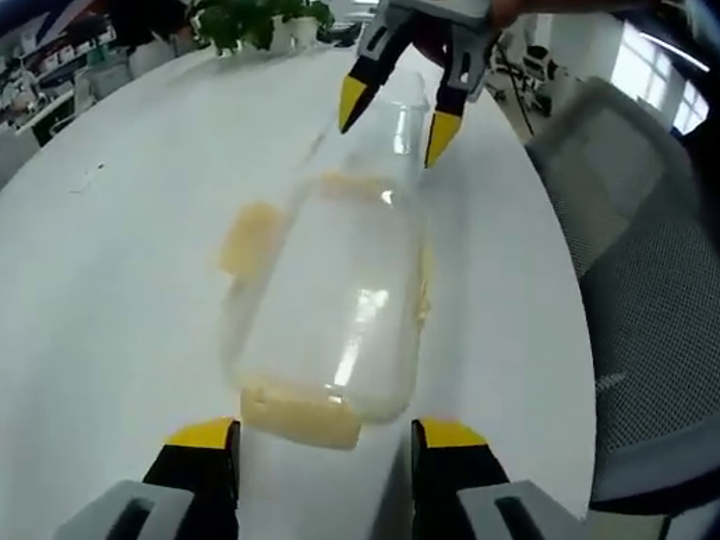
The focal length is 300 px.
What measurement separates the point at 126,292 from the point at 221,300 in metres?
0.09

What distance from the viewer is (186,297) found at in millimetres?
173

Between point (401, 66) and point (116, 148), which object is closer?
point (116, 148)

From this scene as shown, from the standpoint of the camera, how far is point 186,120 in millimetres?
352

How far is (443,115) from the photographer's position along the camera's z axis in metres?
0.20

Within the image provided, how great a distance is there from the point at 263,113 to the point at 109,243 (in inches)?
10.28

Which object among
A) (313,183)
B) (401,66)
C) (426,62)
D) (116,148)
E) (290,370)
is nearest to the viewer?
(290,370)

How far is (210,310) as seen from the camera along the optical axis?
16.8cm

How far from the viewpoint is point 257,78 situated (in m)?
0.47

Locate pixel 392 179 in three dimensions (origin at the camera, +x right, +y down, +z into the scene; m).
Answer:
(0.030, -0.082, 0.260)

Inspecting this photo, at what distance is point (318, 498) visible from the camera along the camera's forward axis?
11.0 cm

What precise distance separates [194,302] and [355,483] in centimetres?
14.6

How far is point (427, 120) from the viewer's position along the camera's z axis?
355mm

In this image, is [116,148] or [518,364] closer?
[518,364]

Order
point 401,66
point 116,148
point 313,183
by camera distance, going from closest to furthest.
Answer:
point 313,183, point 116,148, point 401,66

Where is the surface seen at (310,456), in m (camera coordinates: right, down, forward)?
(-0.023, 0.092, 0.123)

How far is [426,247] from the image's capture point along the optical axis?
0.691 ft

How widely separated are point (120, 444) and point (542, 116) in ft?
13.28

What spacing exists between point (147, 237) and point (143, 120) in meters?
0.37

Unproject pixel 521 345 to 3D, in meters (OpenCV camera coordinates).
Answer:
(0.105, 0.047, 0.167)

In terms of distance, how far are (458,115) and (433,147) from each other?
34 millimetres

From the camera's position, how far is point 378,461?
0.407 ft

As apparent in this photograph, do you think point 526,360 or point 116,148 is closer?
point 526,360
